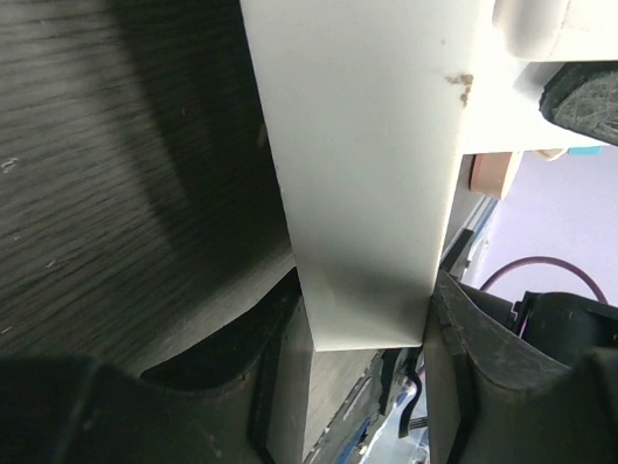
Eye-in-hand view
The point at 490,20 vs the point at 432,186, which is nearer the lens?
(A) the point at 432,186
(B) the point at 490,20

(B)

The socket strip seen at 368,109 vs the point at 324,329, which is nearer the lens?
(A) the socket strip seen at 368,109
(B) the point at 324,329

(A)

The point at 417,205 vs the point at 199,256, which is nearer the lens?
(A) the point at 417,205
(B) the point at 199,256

(A)

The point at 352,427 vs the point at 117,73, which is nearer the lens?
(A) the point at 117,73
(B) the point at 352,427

(A)

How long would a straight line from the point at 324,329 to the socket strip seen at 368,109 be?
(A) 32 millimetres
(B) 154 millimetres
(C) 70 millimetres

(C)

